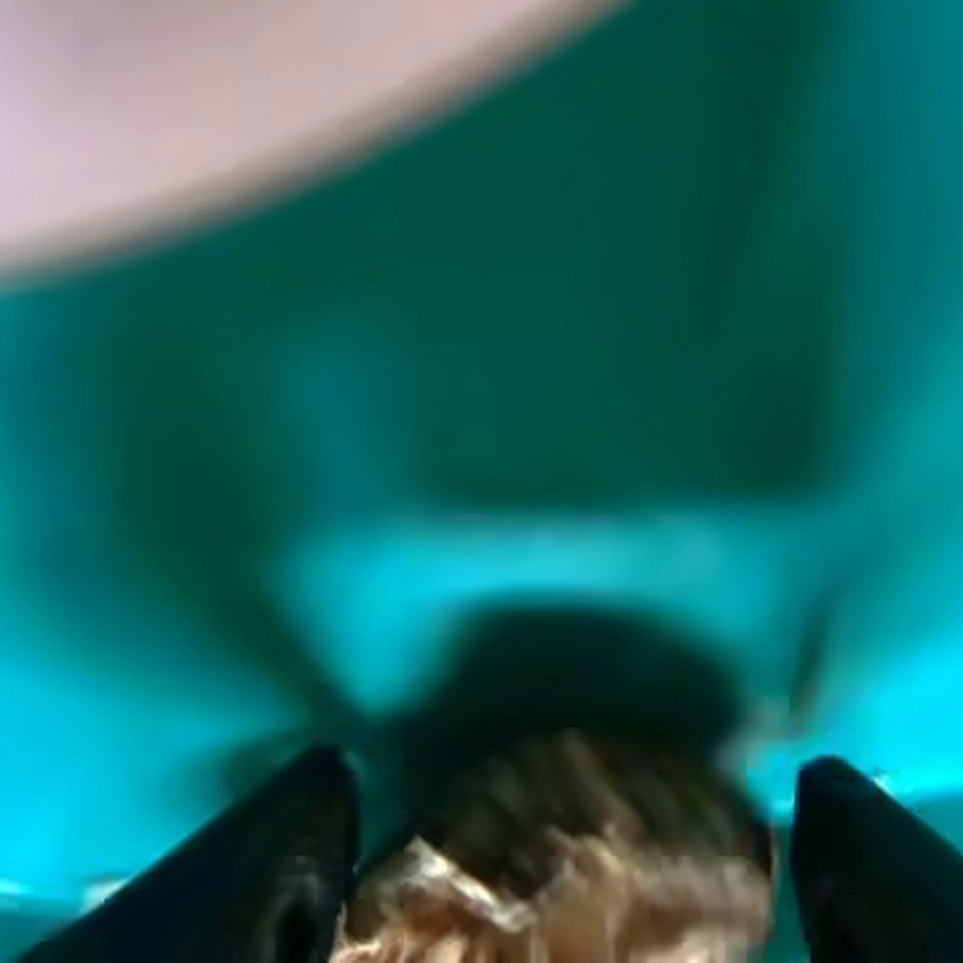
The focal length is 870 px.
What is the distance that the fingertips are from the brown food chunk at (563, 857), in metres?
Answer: It's 0.009 m.
